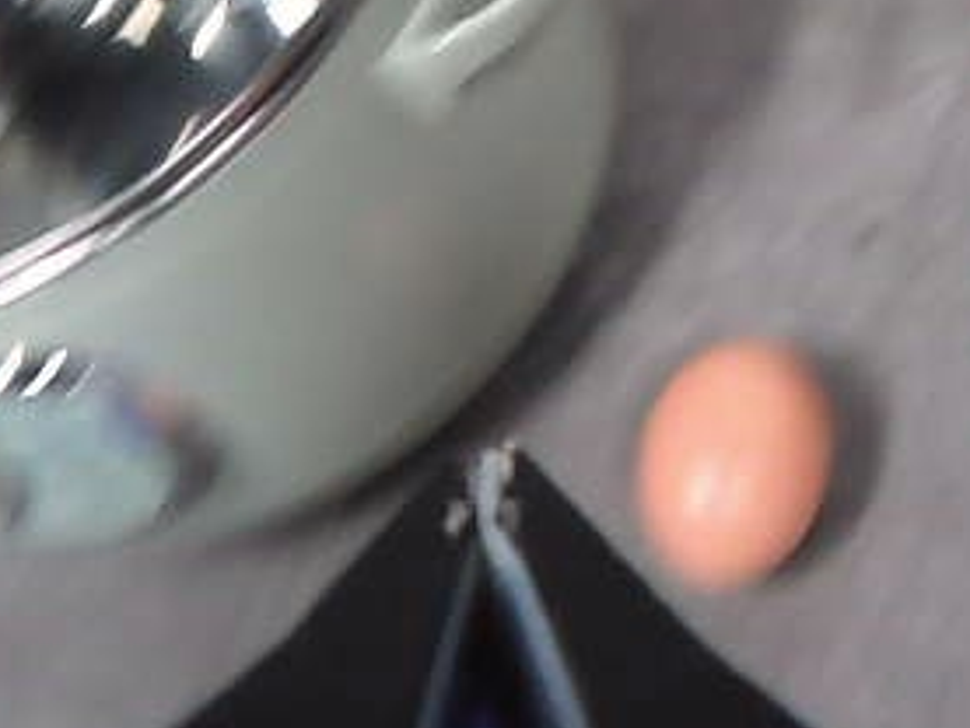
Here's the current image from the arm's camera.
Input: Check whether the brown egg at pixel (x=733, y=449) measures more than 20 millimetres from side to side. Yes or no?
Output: Yes.
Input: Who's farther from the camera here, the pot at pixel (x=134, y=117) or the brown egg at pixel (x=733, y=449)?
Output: pot
